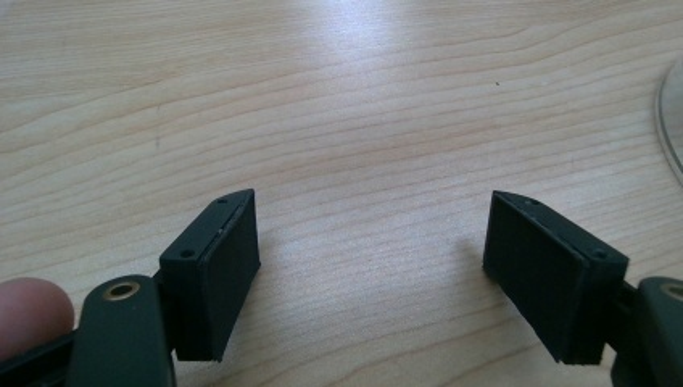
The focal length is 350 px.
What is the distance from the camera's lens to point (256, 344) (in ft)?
0.313

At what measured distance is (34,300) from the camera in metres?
0.062

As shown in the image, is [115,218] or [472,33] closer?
[115,218]

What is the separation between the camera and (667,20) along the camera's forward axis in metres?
0.162

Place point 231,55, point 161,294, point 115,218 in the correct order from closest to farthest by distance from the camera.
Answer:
point 161,294 < point 115,218 < point 231,55

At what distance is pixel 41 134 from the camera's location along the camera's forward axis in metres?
0.131

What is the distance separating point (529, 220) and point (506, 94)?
0.083m

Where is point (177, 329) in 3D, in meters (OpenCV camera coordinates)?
(-0.030, 0.025, 0.065)

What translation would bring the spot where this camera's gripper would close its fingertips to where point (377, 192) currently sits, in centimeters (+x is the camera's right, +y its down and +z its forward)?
(0.3, -0.8, 0.5)

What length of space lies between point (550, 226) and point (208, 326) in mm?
70

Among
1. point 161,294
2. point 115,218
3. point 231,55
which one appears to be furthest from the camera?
point 231,55

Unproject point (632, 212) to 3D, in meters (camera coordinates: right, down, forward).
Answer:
(0.096, 0.006, 0.114)

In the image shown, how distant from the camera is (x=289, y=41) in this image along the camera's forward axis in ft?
0.511

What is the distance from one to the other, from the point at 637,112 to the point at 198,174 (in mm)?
168

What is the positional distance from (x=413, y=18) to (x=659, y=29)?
11.2 cm

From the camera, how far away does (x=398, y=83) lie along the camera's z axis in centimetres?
14.3

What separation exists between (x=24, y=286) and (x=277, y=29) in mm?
137

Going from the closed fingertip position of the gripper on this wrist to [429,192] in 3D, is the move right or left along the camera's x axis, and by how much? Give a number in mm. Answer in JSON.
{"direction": "right", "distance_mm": 20}

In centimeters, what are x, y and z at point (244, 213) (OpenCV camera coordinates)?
(-2.3, 0.5, 8.2)

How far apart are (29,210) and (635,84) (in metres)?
0.232

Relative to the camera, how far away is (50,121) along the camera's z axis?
13.4cm

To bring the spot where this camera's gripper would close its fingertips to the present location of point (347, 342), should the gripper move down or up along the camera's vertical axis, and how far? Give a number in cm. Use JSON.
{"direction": "down", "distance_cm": 3.3}

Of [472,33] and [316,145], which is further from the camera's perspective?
[472,33]

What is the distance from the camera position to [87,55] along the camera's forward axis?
15.2 centimetres

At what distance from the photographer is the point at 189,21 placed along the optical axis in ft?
0.536

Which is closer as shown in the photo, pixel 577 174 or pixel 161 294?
pixel 161 294

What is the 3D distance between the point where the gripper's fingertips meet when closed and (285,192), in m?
0.030
